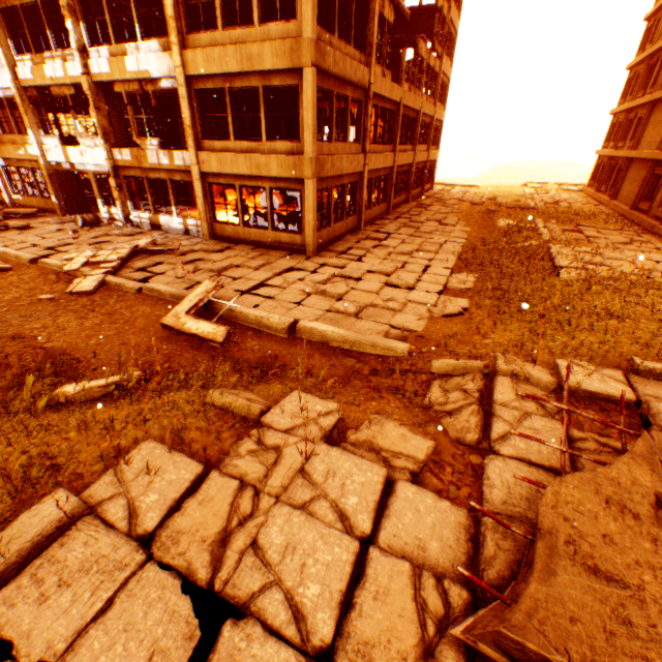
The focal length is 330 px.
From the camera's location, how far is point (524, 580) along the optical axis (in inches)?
89.3

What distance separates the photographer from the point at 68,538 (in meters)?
2.77

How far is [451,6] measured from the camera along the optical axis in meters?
22.6

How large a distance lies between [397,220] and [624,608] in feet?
61.4

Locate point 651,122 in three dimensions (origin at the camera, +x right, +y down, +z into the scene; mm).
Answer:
(19963, -12997, 20641)

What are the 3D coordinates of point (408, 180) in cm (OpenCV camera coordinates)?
(546, -1066, 2344)

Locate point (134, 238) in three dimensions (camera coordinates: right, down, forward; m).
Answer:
(-8.33, -3.93, 14.06)

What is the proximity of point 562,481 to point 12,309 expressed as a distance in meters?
11.3

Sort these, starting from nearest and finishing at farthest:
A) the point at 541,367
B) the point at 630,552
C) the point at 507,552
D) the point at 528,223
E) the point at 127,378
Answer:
the point at 630,552 < the point at 507,552 < the point at 127,378 < the point at 541,367 < the point at 528,223

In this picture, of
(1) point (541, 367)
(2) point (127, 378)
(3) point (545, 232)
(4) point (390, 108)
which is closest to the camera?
(2) point (127, 378)

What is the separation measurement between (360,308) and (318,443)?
5215mm

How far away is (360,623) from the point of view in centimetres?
232

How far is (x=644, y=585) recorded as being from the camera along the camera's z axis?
214 cm

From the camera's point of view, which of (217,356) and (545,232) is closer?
(217,356)

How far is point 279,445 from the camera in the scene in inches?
144

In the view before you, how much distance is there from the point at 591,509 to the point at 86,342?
27.5 ft

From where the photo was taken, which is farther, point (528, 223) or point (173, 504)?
point (528, 223)

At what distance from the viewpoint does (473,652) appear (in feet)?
7.39

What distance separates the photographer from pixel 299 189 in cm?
1166

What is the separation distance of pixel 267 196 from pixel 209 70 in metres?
4.22

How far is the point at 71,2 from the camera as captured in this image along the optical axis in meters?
12.1

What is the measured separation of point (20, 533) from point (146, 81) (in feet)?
50.1

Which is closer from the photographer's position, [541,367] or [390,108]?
[541,367]
